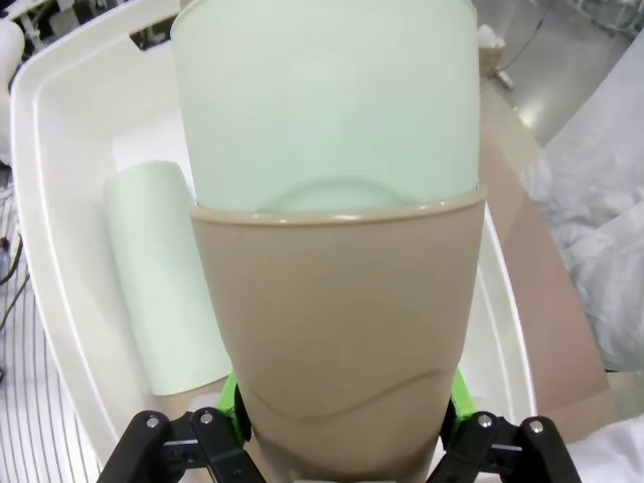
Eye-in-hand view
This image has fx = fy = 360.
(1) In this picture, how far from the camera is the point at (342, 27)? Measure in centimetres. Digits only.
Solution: 5.0
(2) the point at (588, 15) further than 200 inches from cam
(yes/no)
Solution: No.
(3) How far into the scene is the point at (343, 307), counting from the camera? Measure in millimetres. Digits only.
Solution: 66
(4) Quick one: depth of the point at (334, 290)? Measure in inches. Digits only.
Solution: 2.5
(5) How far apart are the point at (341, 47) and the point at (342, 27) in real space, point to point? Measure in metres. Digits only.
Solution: 0.004
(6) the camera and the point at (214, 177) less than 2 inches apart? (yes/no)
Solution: No.
